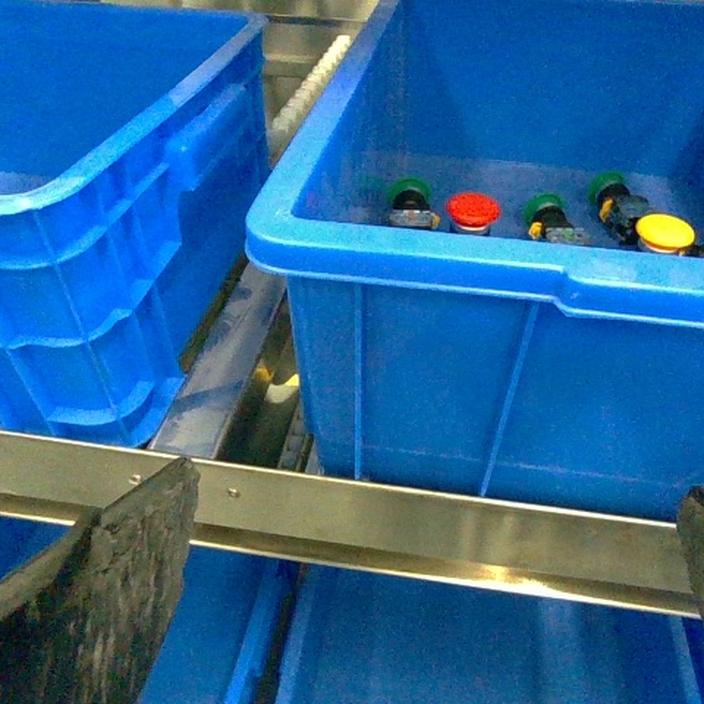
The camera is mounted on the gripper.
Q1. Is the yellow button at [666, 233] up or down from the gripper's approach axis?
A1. Down

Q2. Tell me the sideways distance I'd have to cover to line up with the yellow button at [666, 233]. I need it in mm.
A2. Right by 211 millimetres

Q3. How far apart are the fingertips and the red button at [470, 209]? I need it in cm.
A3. 38.2 centimetres

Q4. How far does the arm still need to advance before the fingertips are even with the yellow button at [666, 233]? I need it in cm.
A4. 36.0 centimetres

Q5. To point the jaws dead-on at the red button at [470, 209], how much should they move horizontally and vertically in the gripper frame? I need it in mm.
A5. Right by 59 millimetres, down by 57 millimetres

